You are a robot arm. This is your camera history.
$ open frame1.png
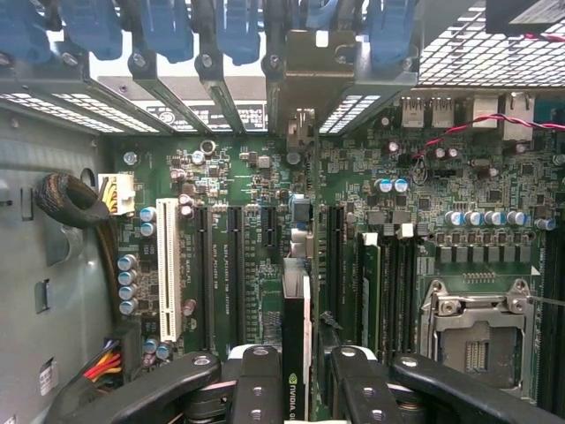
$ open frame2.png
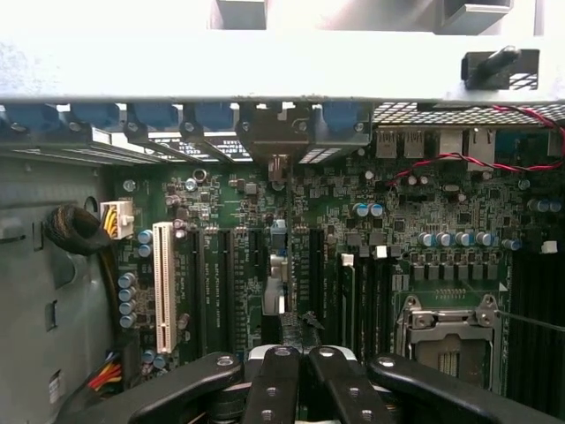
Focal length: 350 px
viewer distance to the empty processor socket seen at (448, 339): 24.4 centimetres.
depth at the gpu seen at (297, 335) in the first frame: 12.6 centimetres.
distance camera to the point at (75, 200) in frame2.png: 20.0 centimetres.
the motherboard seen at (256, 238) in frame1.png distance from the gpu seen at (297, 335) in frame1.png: 10.0 centimetres.
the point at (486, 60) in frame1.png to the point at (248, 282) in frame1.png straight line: 17.0 centimetres.
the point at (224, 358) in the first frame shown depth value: 22.3 centimetres.
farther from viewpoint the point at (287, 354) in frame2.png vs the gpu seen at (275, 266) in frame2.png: The gpu seen at (275, 266) in frame2.png.
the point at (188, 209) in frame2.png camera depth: 23.6 centimetres.
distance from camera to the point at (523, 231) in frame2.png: 24.2 centimetres.
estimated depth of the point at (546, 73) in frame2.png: 8.6 centimetres.
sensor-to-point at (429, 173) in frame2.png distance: 23.5 centimetres.
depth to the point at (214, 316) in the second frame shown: 24.1 centimetres.
